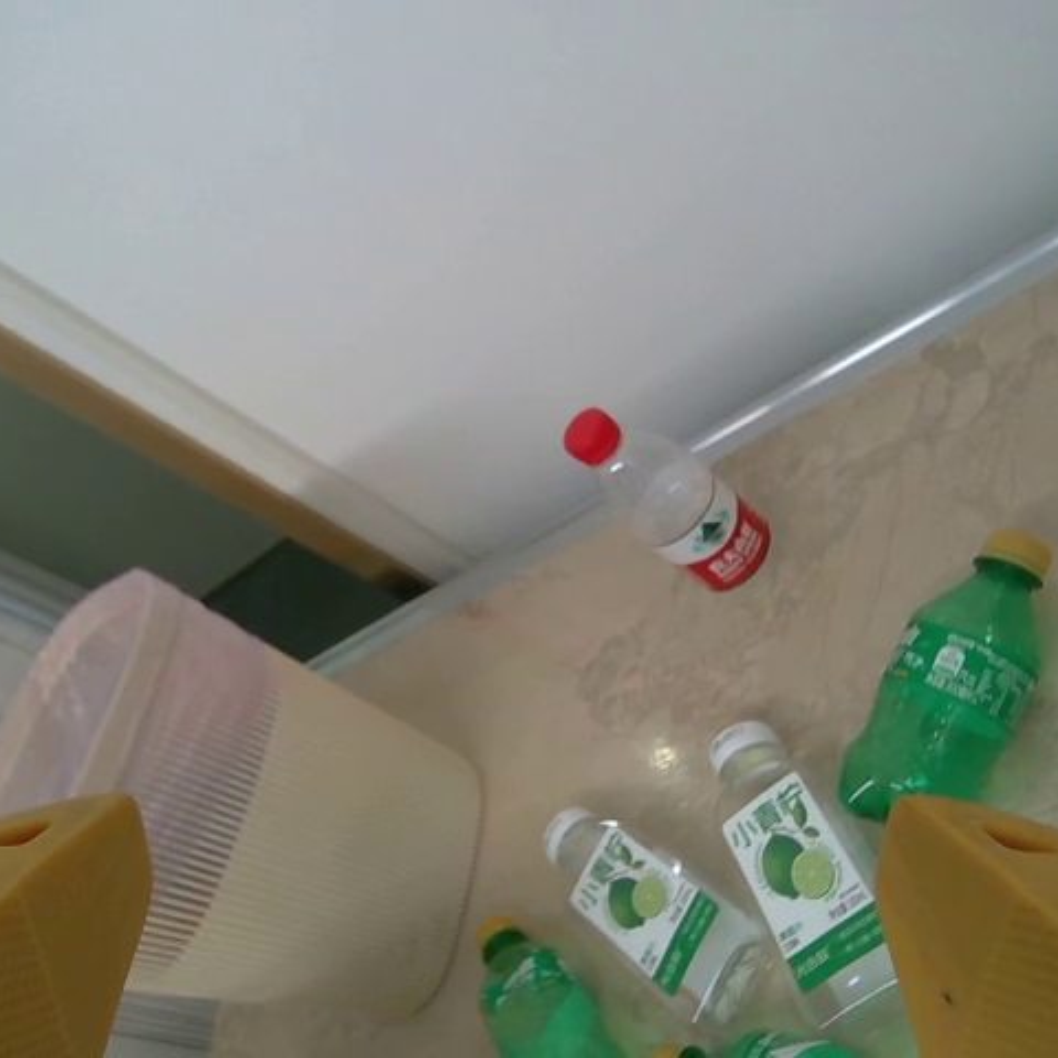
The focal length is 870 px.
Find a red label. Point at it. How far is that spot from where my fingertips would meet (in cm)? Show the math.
Where the fingertips would meet: at (512, 836), depth ≈ 9.4 cm
Red label: at (728, 567), depth ≈ 55.2 cm
Ahead = object depth - fingertip depth = 55.2 - 9.4 = 45.8 cm
Right of the fingertips ≈ 14.1 cm
Down from the fingertips ≈ -0.6 cm
Straight-line distance = √(ahead² + right² + down²) = √(45.8² + 14.1² + (-0.6)²) = 47.9 cm
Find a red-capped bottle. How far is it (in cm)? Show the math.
Location: (671, 497)
Edges: (634, 530), (695, 460)
Size in pixels = √((695 - 634)² + (530 - 460)²) = 93 px
Actual size ≈ 5.7 cm
Depth = focal length · actual size / size in pixels = 870 · 5.7 / 93 = 53.3 cm
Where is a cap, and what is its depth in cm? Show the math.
Location: (591, 435)
Edges: (573, 456), (612, 417)
Size in pixels = √((612 - 573)² + (456 - 417)²) = 55 px
Actual size ≈ 3.2 cm
Depth = focal length · actual size / size in pixels = 870 · 3.2 / 55 = 50.6 cm
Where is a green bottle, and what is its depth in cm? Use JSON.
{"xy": [964, 666], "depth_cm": 39.5}
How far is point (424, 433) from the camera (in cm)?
81.5
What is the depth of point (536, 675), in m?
0.706
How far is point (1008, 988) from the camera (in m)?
0.071
